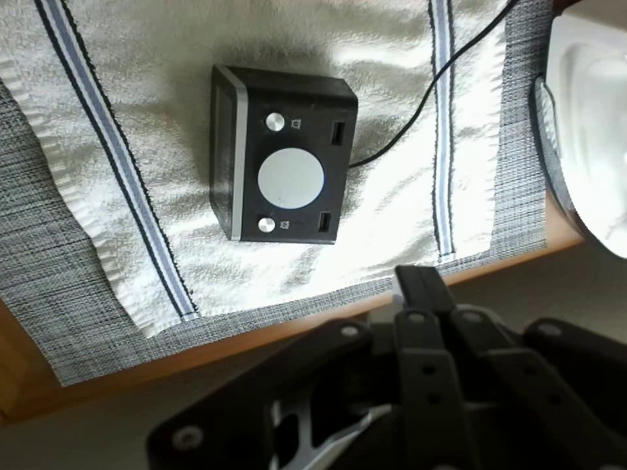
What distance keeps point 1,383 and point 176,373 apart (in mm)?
140

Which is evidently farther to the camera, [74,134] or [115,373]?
[115,373]

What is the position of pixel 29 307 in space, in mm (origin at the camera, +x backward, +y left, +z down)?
(-382, 220, 56)

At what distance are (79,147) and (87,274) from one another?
10.5cm

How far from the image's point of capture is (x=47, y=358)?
16.07 inches

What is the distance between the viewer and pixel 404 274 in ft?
0.515

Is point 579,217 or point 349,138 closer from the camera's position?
point 349,138

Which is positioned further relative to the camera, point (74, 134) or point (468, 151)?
point (468, 151)

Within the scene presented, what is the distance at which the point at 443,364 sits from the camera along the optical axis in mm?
98

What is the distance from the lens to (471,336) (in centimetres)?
11.8

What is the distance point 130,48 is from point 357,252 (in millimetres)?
220

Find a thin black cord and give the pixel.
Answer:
[435, 79]

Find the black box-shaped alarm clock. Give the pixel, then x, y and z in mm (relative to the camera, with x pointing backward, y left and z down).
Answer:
[277, 140], at (-272, 20, -53)

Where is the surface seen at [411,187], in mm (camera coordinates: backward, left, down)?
(-377, -78, -38)

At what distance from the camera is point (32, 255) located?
14.25 inches

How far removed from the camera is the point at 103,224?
353mm

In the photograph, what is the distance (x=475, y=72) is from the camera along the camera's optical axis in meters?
0.340

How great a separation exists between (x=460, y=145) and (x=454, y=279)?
13.3 centimetres

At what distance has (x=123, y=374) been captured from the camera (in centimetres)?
42.8
